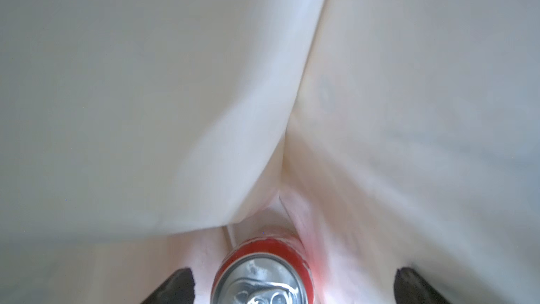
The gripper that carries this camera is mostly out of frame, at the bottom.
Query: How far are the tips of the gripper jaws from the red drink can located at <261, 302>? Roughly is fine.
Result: Something like 0.05 m.
